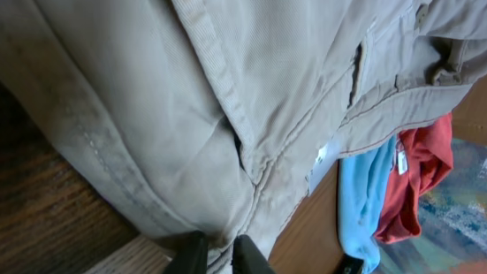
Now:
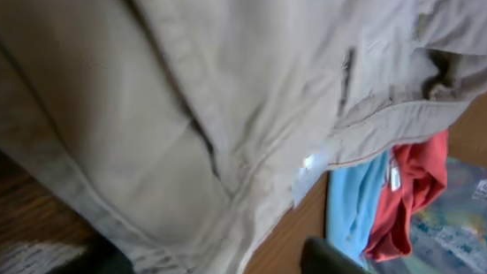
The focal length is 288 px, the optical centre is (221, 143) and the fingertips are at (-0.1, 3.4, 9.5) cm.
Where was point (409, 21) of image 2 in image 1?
[411, 12]
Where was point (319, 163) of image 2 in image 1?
[331, 153]
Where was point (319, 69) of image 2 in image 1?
[331, 65]
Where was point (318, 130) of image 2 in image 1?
[330, 122]
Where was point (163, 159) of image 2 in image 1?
[198, 159]
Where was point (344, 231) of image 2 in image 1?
[355, 215]
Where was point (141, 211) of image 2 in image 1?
[184, 203]
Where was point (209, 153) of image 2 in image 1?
[237, 148]
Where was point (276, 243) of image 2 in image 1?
[294, 229]
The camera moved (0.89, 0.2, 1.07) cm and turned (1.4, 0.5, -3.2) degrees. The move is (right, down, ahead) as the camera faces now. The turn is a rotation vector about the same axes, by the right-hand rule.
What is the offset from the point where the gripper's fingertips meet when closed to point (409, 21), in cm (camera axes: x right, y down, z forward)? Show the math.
Match in image 1: (411, 12)
Lens distortion: small, but the shift is too small to rely on once the turn is undone
Estimated depth ≈ 16.2 cm
Right of the camera ≈ 10.7 cm
Down from the camera ≈ -7.0 cm
Offset = (right, down, depth) − fingertips = (10.7, -7.0, 16.2) − (-0.1, 3.4, 9.5) = (10.8, -10.4, 6.7) cm
Would the fingertips close on that exact spot? no
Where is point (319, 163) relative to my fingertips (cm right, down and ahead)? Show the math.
Match in image 1: (331, 153)
Lens distortion: small
With the camera's turn undone = (331, 153) rotated by (-1.4, -0.5, 3.2) degrees = (327, 166)
Disparity in x = 327 − 319 = 8 px, too small to triangulate
Estimated depth ≈ 17.0 cm
Right of the camera = (x − centre x) × depth ÷ focal length = (319 − 221) × 17.0 ÷ 288 = 5.8 cm
Down from the camera = (y − centre y) × depth ÷ focal length = (163 − 143) × 17.0 ÷ 288 = 1.2 cm
Offset = (right, down, depth) − fingertips = (5.8, 1.2, 17.0) − (-0.1, 3.4, 9.5) = (5.9, -2.2, 7.5) cm
Would the fingertips close on that exact spot? no
